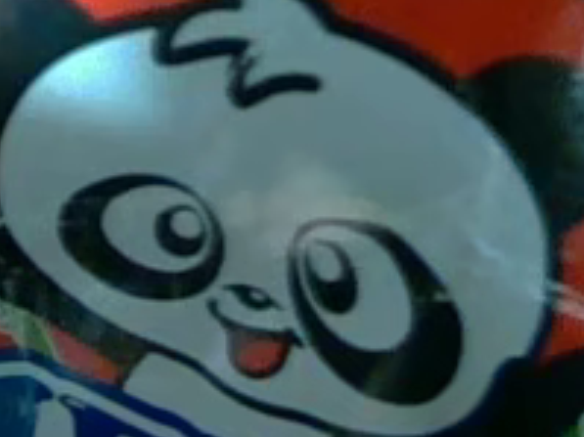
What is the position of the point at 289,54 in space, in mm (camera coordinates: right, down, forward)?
(0, -9, 50)

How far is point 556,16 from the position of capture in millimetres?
49

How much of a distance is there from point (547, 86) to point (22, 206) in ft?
0.099

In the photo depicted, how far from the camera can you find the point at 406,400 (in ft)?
0.193

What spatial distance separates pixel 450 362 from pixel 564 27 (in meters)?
0.020

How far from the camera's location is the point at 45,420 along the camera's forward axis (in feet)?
0.208

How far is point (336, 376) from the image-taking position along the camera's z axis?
0.058 metres

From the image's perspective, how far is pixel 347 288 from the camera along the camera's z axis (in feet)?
0.182

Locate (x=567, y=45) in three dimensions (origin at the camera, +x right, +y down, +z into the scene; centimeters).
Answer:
(1.4, -0.9, 5.0)

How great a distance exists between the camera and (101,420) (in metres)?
0.062

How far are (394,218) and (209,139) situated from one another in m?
0.011

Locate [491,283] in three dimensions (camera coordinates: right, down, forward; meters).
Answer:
(0.011, 0.003, 0.055)

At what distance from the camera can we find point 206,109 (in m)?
0.052

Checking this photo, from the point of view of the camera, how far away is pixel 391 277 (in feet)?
0.180

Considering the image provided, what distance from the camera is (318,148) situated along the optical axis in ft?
0.171
